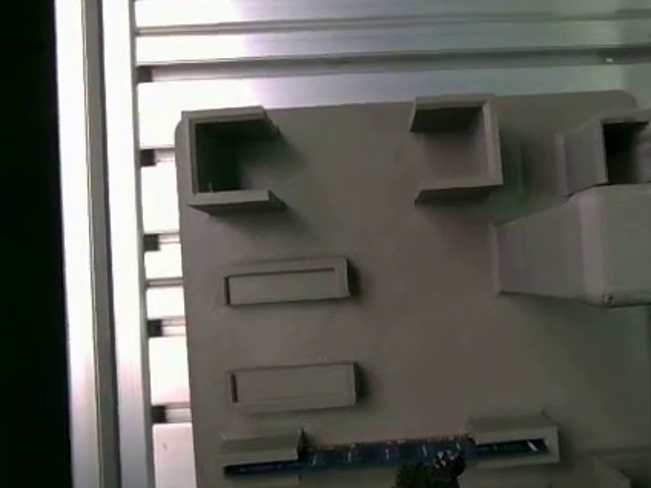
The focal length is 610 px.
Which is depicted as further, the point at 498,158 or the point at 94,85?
the point at 94,85

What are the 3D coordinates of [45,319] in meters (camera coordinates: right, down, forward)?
(-0.474, 0.130, 1.083)

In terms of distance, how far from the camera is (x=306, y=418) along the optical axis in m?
0.28

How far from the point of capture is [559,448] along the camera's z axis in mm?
268

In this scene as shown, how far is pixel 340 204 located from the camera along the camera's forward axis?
0.911 ft

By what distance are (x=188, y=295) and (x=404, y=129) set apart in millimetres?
123

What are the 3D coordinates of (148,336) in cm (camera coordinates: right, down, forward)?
(-8.1, 4.3, 28.9)

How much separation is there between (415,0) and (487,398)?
189 mm

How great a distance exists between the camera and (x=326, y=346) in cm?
27.6

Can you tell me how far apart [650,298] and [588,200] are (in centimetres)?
2.7

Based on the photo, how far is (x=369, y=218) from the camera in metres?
0.28

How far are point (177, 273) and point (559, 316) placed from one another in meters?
0.18

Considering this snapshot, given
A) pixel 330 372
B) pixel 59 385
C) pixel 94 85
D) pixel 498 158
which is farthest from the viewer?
pixel 59 385

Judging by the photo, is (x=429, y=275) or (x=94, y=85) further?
(x=94, y=85)

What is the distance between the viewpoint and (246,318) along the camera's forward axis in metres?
0.28

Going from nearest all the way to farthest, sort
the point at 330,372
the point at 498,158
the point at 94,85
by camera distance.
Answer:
1. the point at 498,158
2. the point at 330,372
3. the point at 94,85

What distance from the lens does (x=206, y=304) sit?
280 millimetres

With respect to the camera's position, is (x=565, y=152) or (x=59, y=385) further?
(x=59, y=385)

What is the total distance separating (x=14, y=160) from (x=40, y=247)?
0.16 metres

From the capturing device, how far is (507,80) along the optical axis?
282mm

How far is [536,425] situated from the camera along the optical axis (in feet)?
0.82

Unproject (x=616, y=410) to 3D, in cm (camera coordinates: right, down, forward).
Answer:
(13.4, 7.7, 26.8)
